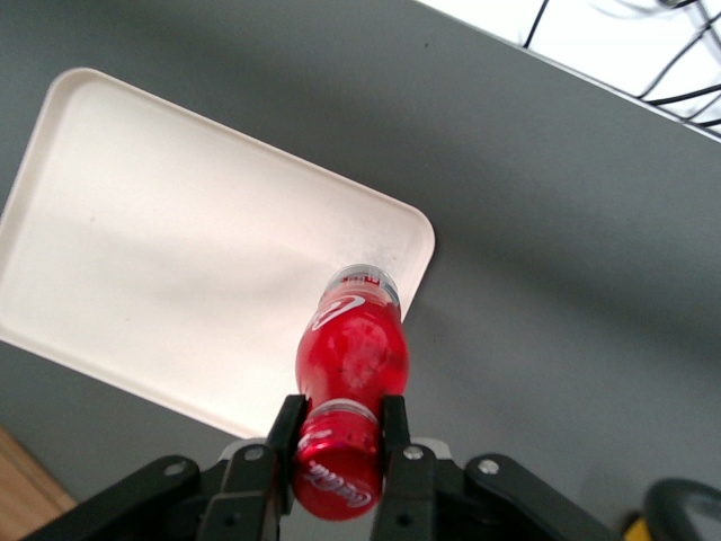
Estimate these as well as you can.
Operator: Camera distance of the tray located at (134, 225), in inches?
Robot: It's about 16.2 in away.
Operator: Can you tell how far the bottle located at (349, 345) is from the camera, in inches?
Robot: Approximately 6.3 in.
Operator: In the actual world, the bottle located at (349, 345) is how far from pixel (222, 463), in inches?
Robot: ~2.5 in
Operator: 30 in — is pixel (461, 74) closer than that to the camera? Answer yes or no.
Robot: Yes.
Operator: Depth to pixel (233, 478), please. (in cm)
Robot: About 9.8 cm.
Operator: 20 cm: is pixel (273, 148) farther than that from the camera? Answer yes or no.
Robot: Yes.
